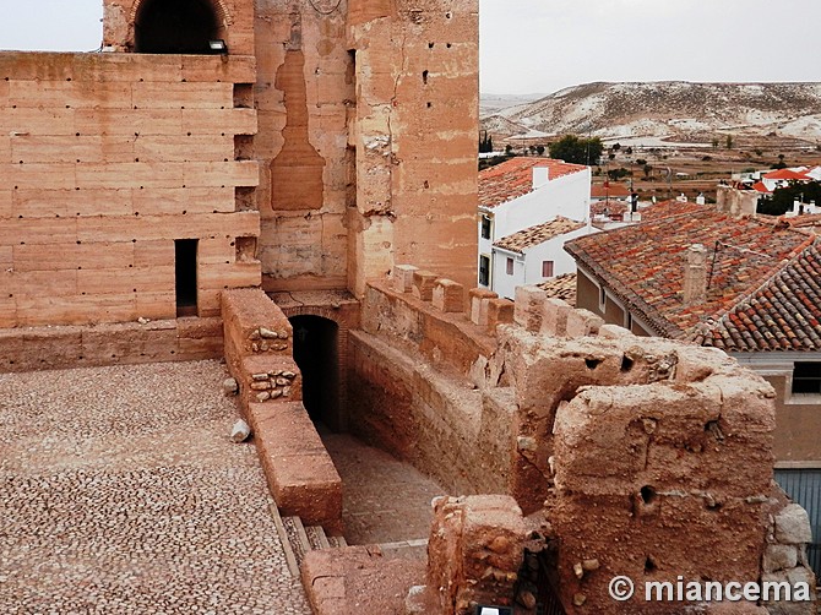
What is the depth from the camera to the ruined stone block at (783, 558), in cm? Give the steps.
Edge pixels: (762, 560), (798, 560)
Actual span across the view ~ 22.6 cm
Span in the image = 798 - 762 = 36 px
Focal length ~ 880 px
Depth = focal length * actual span / span in the image = 880 * 22.6 / 36 = 552.4 cm
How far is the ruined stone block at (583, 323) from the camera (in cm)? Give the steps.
Edge pixels: (566, 323), (604, 323)
Actual span across the view ~ 39.2 cm
Span in the image = 604 - 566 = 38 px
Depth = focal length * actual span / span in the image = 880 * 39.2 / 38 = 907.8 cm
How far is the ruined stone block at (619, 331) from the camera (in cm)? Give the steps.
Edge pixels: (598, 329), (635, 337)
Actual span across the view ~ 33.5 cm
Span in the image = sqrt((635 - 598)**2 + (337 - 329)**2) = 38 px
Depth = focal length * actual span / span in the image = 880 * 33.5 / 38 = 775.8 cm
